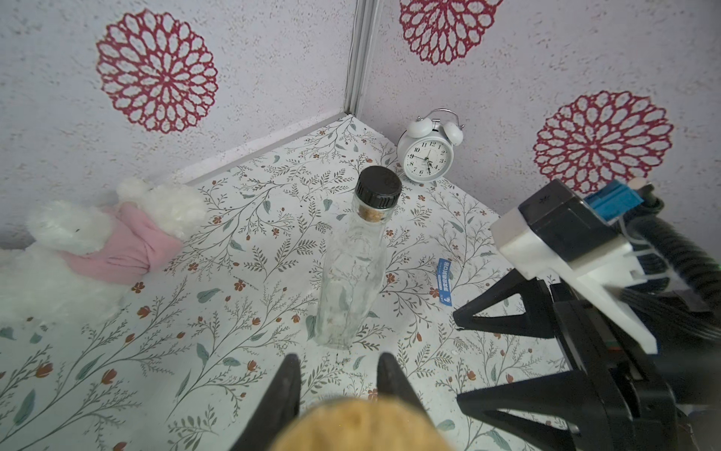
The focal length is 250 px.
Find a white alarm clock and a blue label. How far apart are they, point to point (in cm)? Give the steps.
White alarm clock: pixel (426, 143), depth ≈ 51.1 cm
Blue label: pixel (444, 265), depth ≈ 43.9 cm
Gap in the image plane ≈ 22.1 cm
Depth gap = 51.1 − 43.9 = 7.2 cm
Distance = √(gap in the image plane² + depth gap²) = √(22.1² + 7.2²) = 23.2 cm
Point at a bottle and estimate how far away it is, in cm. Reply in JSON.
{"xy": [354, 268], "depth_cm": 20.9}
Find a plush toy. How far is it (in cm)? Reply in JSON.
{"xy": [66, 280], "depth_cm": 27.0}
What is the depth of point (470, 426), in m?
0.310
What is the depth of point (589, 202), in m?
0.134
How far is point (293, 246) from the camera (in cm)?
43.2
